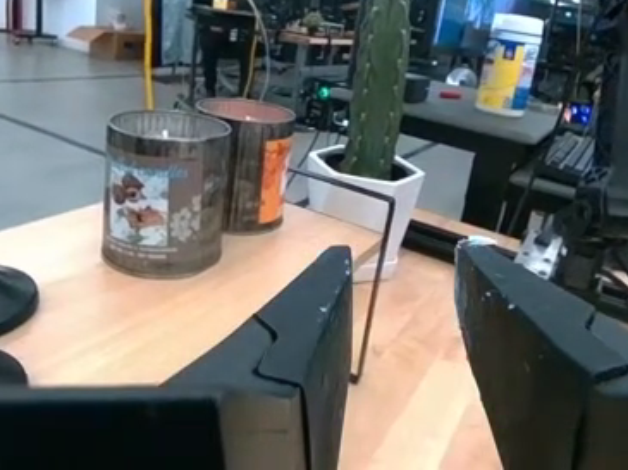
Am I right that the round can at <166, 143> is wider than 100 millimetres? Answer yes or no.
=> No.
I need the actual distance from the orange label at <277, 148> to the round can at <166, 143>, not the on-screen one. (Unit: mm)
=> 112
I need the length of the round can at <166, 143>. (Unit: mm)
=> 107
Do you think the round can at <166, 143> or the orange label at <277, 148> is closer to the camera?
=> round can
